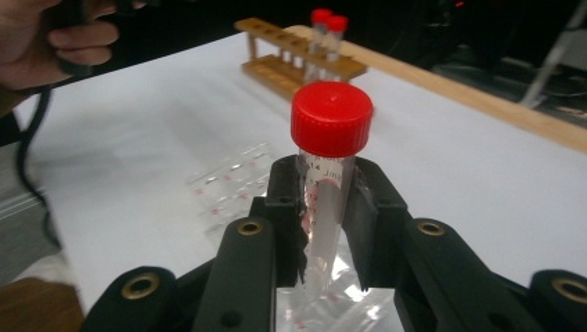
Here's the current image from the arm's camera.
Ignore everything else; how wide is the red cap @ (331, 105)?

1.6 centimeters.

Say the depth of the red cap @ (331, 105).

6.4 centimeters.

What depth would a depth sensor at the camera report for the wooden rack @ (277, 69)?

50.2 centimeters.

